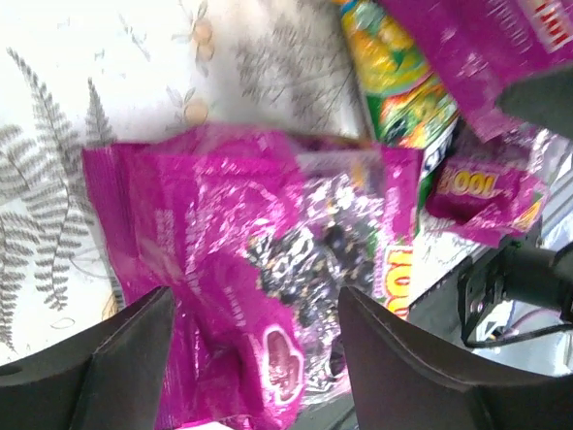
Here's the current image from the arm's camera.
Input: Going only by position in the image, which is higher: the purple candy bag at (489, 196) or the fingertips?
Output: In the image, the purple candy bag at (489, 196) appears higher than the fingertips.
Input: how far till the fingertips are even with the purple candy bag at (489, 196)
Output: The purple candy bag at (489, 196): 5.0 in.
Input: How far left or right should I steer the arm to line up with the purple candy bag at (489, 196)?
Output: Close to 6.3 in to the right.
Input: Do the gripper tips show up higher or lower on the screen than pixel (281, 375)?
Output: In the picture, the gripper tips appear higher than pixel (281, 375).
